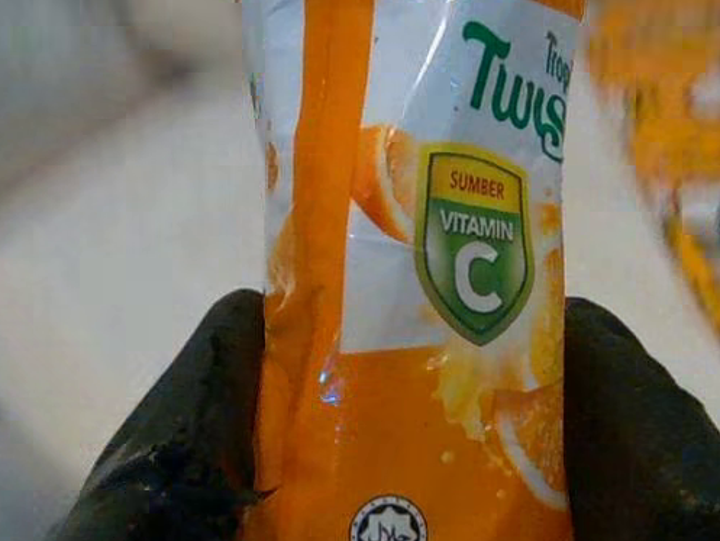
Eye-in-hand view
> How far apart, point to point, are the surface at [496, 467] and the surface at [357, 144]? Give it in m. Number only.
0.040
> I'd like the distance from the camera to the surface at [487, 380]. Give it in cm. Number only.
6.7
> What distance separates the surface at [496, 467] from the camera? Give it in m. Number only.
0.067
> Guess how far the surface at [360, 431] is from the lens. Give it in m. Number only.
0.066
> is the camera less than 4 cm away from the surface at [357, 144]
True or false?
false
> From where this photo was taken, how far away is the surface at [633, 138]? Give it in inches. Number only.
22.0
